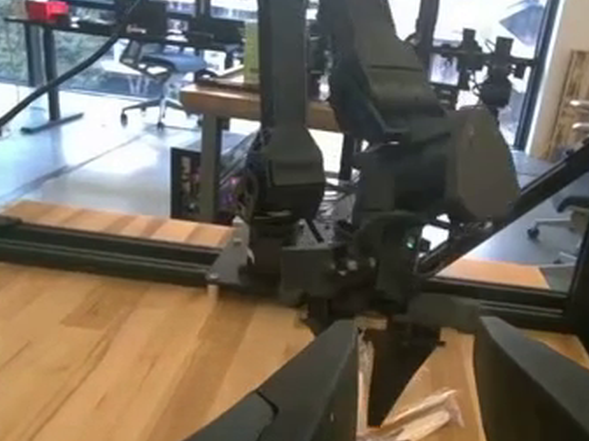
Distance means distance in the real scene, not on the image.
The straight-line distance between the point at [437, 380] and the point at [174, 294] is 0.300 metres.
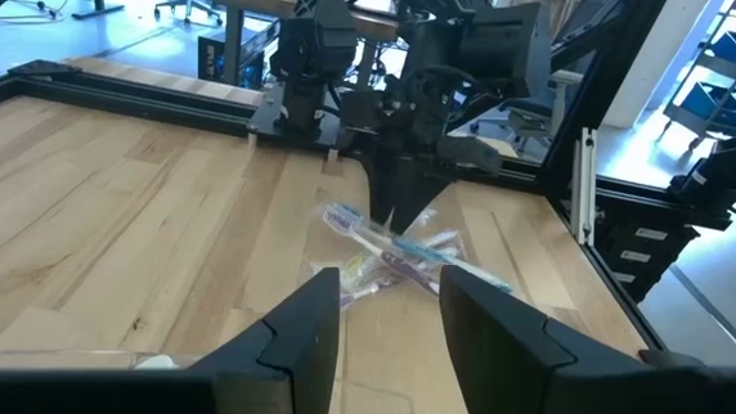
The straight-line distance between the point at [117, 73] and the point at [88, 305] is 0.476 metres.
